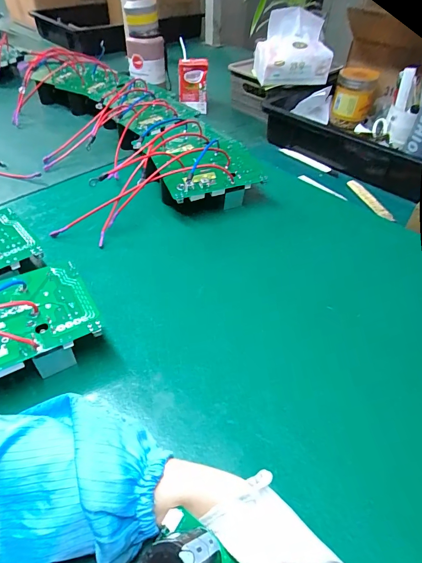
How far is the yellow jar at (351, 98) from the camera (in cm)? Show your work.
Edge pixels: (361, 66), (345, 129)
Actual size: about 14.6 cm
Apparent size = sqrt((361 - 345)^2 + (129 - 66)^2) = 65 px
Focal length: about 350 px
Depth = focal length * actual size / apparent size = 350 * 14.6 / 65 = 78.6 cm
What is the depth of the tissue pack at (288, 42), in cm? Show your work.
Edge pixels: (253, 53), (333, 53)
Actual size: about 16.5 cm
Apparent size = 333 - 253 = 80 px
Depth = focal length * actual size / apparent size = 350 * 16.5 / 80 = 72.2 cm
